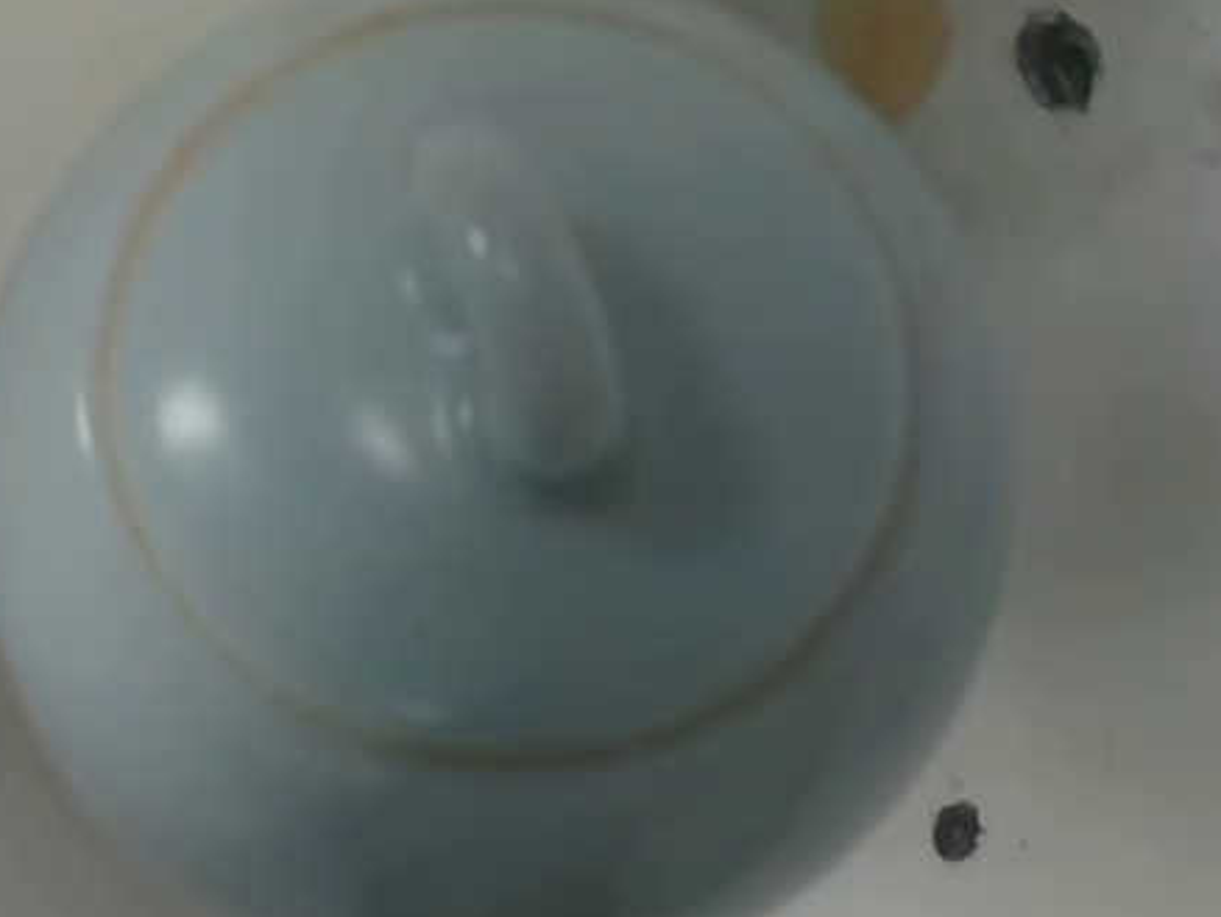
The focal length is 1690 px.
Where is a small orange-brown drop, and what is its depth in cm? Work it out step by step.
Location: (885, 18)
Opposite edges: (820, 44), (949, 44)
Apparent size = 949 - 820 = 129 px
Real size ≈ 1.4 cm
Distance from the camera = focal length × real size / apparent size = 1690 × 1.4 / 129 = 18.3 cm
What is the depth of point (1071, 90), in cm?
17.6
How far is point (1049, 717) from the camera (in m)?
0.225
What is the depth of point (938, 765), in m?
0.241
